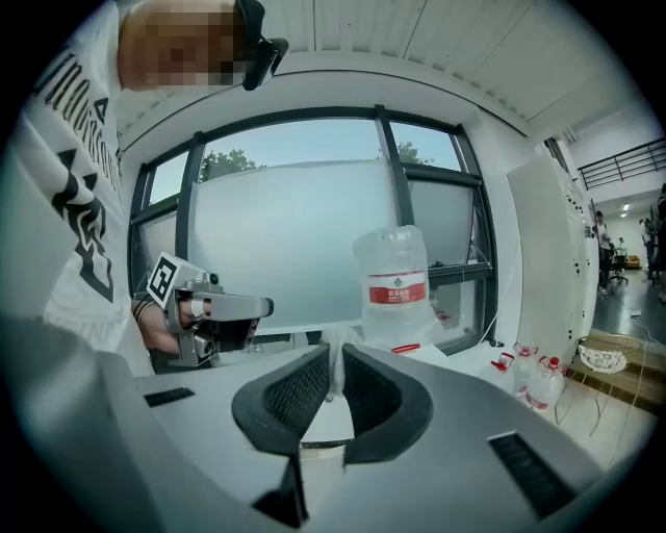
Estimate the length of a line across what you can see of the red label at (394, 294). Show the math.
Physical size ~ 19.0 cm
Edges: (369, 296), (424, 292)
Apparent size = sqrt((424 - 369)**2 + (296 - 292)**2) = 55 px
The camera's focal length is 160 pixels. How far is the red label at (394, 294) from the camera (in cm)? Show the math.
Depth = focal length * physical size / apparent size = 160 * 19.0 / 55 = 55.3 cm
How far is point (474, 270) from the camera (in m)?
1.056
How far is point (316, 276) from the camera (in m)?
1.078
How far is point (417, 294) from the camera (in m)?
0.484
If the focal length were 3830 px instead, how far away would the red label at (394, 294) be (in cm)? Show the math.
Depth = focal length * physical size / apparent size = 3830 * 19.0 / 55 = 1323.1 cm
